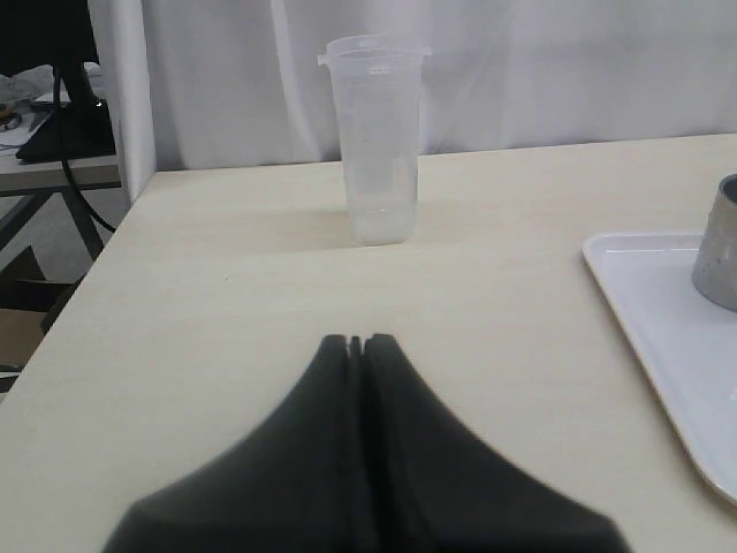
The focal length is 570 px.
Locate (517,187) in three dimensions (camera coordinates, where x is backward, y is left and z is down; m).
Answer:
(-0.601, -0.160, -0.067)

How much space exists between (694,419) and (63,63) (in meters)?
0.772

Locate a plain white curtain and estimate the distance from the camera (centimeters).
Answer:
[553,69], 64.2 centimeters

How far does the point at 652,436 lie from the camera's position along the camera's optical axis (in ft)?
1.059

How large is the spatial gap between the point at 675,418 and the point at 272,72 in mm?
506

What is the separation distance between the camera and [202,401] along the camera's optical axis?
36.8 centimetres

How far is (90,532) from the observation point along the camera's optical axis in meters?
0.295

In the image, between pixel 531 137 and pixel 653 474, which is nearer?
pixel 653 474

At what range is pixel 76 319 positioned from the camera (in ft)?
1.481

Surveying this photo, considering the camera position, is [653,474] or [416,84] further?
[416,84]

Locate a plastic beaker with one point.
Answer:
(375, 138)

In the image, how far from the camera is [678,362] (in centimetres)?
37.0

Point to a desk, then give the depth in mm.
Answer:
[58,174], 733 mm

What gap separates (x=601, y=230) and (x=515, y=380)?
0.709 ft

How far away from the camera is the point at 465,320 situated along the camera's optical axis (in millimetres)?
419

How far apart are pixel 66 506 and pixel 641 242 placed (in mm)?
456

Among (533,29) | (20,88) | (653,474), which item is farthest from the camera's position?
(20,88)

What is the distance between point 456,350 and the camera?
392 millimetres

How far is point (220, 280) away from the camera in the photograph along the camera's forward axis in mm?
487

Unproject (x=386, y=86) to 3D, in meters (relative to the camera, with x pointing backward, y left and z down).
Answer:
(-0.433, -0.015, -0.125)
